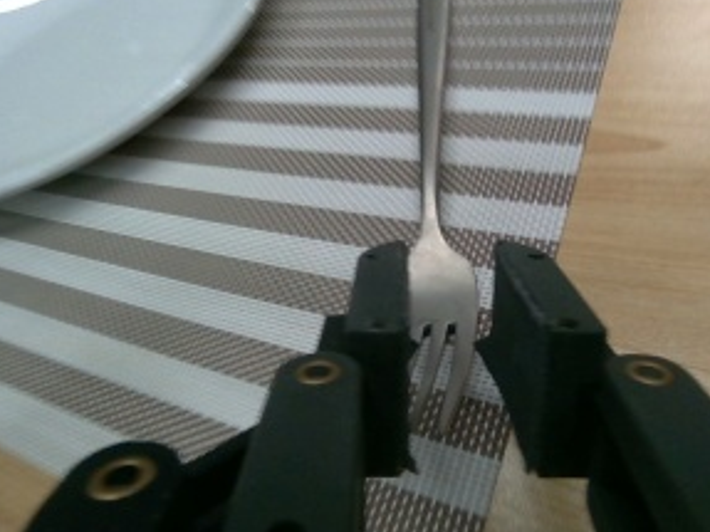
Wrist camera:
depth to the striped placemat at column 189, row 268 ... 172 mm.
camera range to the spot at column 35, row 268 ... 197 mm.
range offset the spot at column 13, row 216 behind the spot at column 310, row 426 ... 158 mm.
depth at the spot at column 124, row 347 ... 162 mm.
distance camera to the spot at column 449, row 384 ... 107 mm.
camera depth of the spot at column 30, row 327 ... 180 mm.
